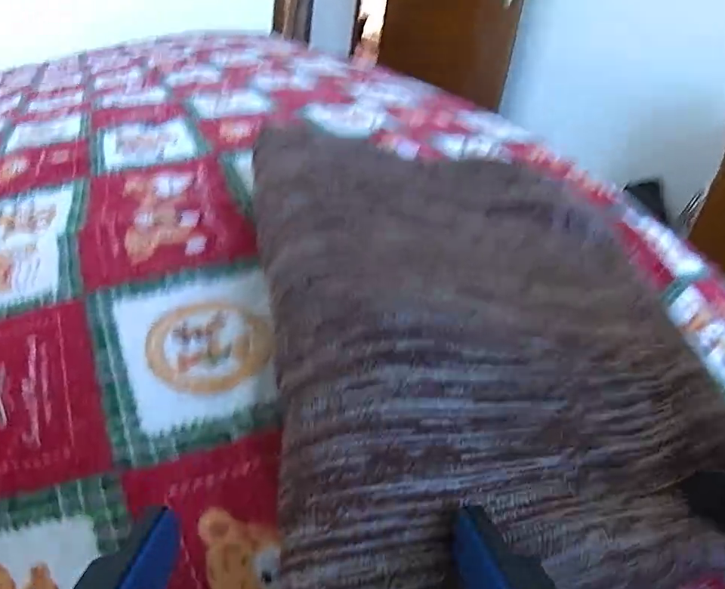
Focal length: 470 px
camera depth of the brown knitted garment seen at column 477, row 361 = 5.3 inches
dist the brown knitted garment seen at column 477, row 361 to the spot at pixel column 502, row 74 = 90.0 inches
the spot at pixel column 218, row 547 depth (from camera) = 4.3 inches
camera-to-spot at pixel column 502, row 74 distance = 79.4 inches
